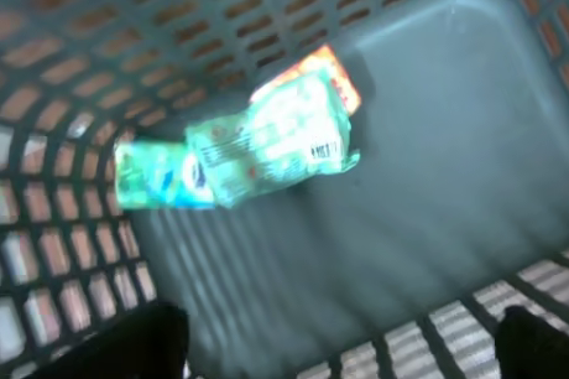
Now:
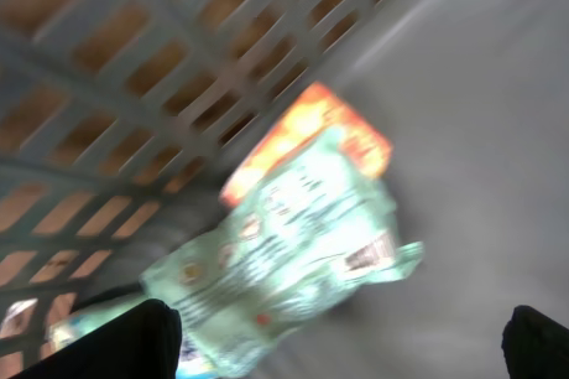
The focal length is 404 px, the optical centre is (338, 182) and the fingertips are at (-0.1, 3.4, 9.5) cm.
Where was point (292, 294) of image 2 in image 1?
[274, 163]
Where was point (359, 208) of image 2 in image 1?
[328, 120]
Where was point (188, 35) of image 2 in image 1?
out of view
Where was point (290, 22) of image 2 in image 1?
[325, 3]
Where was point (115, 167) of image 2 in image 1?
[194, 59]
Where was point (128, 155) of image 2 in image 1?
[204, 53]
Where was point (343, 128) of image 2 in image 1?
[334, 74]
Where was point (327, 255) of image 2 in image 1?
[301, 144]
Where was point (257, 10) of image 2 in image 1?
out of view
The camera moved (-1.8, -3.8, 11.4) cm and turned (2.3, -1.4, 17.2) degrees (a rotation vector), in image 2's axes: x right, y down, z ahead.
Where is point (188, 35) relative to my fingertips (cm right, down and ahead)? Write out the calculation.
Same point in image 1: out of view, so can't triangulate
Depth: about 13.6 cm
Right of the camera = (x - centre x) * depth / focal length = (188 - 338) * 13.6 / 404 = -5.0 cm
Down from the camera = (y - centre y) * depth / focal length = (35 - 182) * 13.6 / 404 = -4.9 cm
Offset = (right, down, depth) - fingertips = (-5.0, -4.9, 13.6) - (-0.1, 3.4, 9.5) = (-4.9, -8.3, 4.1) cm
Between the fingers? no
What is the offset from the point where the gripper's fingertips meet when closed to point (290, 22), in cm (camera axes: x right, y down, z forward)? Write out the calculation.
Same point in image 1: (325, 3)
Lens distortion: small, but the point shifts too little to triangulate reliably
Depth: about 17.1 cm
Right of the camera = (x - centre x) * depth / focal length = (290 - 338) * 17.1 / 404 = -2.0 cm
Down from the camera = (y - centre y) * depth / focal length = (22 - 182) * 17.1 / 404 = -6.8 cm
Offset = (right, down, depth) - fingertips = (-2.0, -6.8, 17.1) - (-0.1, 3.4, 9.5) = (-1.9, -10.2, 7.6) cm
Between the fingers? no
